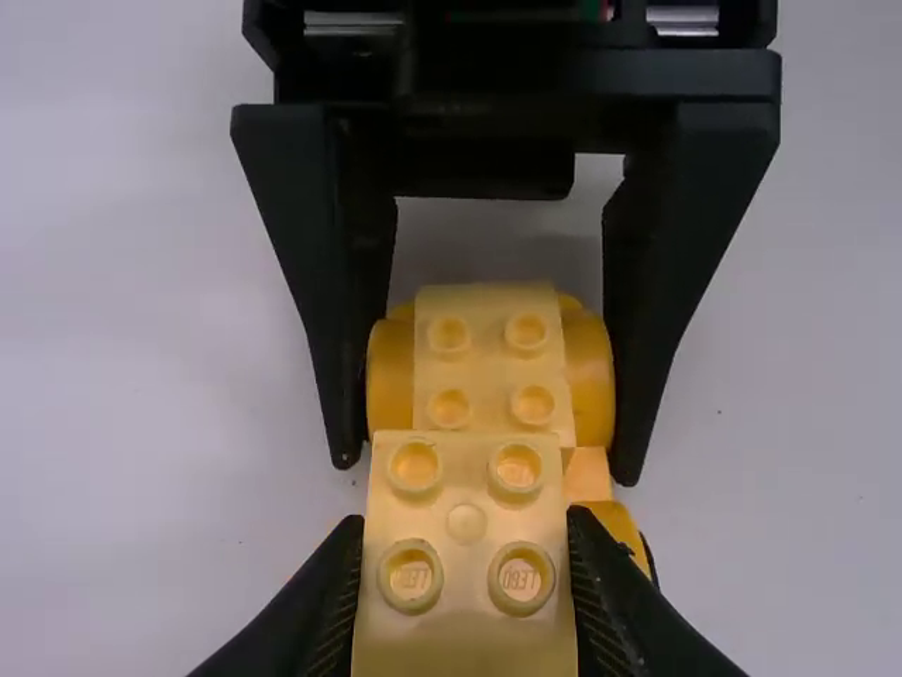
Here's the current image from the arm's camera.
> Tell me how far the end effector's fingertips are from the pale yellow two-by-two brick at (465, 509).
0.4 inches
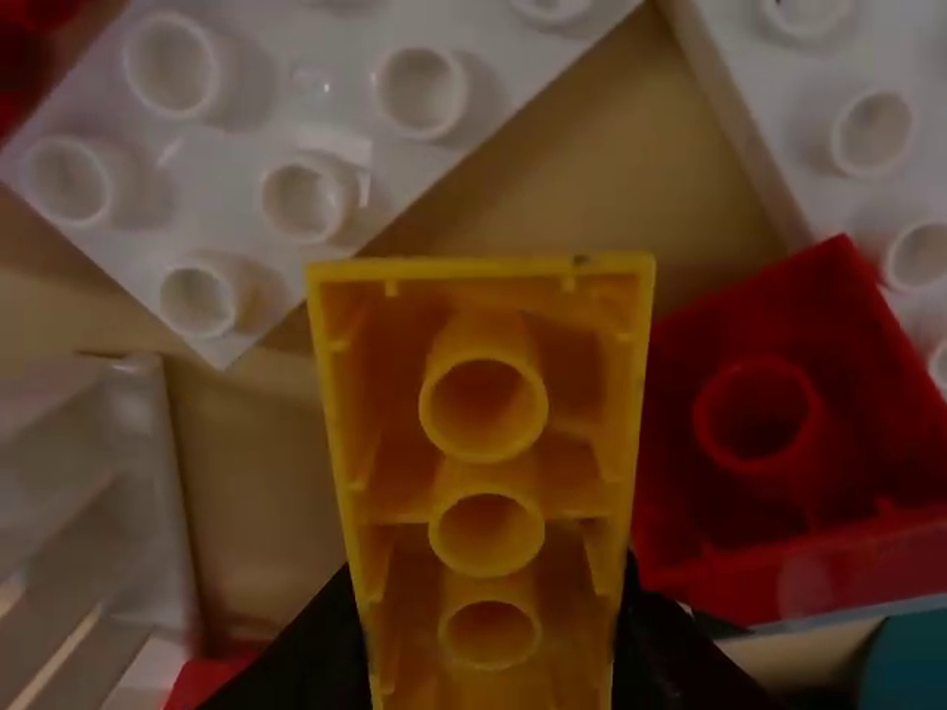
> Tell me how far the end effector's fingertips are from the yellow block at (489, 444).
1.6 inches
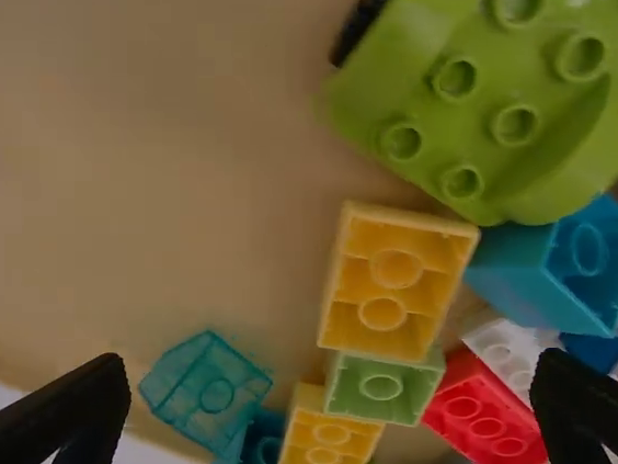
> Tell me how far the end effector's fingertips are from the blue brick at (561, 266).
2.4 inches
